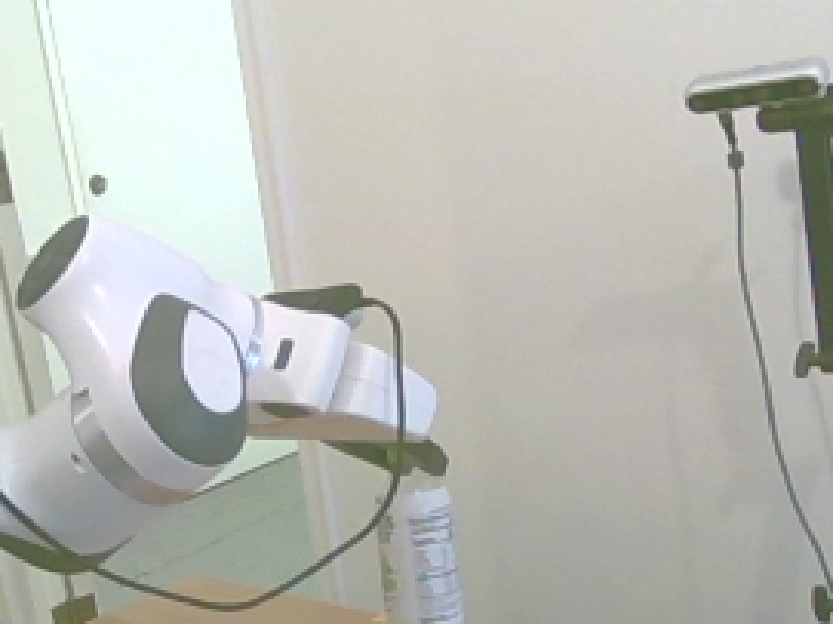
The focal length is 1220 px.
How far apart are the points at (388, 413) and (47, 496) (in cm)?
21.8
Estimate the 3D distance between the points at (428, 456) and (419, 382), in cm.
12.6
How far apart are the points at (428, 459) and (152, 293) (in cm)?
28.0
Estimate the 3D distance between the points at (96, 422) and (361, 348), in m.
0.184
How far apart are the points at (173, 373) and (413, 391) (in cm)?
18.4
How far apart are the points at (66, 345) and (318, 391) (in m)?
0.156
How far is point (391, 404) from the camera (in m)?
0.782
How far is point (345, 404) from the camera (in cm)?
77.0
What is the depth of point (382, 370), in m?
0.780
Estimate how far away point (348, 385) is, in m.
0.773
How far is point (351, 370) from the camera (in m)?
0.775
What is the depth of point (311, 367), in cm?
76.2
